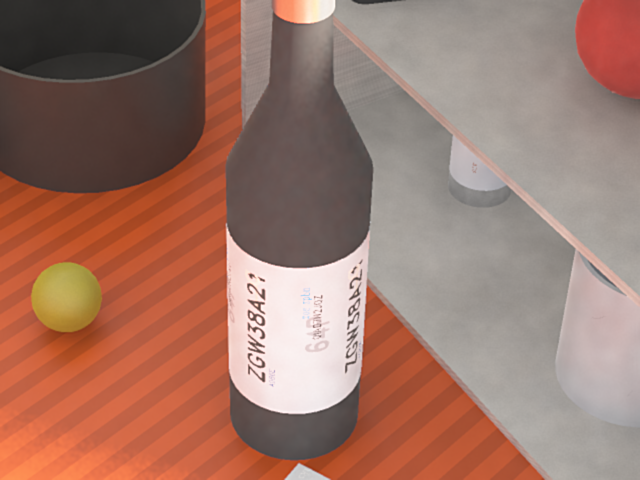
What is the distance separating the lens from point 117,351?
3.154 ft

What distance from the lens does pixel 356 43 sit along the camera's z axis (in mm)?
914

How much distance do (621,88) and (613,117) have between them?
0.060 ft

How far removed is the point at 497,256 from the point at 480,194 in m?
0.051

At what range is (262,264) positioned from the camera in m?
0.805

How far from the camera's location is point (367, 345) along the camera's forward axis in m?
0.971

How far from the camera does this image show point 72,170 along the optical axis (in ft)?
3.471

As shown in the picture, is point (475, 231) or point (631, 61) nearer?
point (631, 61)

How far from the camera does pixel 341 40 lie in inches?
43.06

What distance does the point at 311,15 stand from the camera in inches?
28.60

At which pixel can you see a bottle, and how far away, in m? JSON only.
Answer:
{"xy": [297, 249], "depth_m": 0.792}

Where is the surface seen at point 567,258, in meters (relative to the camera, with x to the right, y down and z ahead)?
(0.162, 0.012, 1.026)

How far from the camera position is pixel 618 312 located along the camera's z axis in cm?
86.5

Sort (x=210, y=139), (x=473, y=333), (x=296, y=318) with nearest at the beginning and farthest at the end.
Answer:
1. (x=296, y=318)
2. (x=473, y=333)
3. (x=210, y=139)

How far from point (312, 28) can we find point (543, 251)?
0.351 m

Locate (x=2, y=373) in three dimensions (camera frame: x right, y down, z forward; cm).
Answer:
(-19.1, 8.0, 94.5)

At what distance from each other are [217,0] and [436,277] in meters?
0.363

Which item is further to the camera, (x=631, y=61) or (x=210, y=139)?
(x=210, y=139)
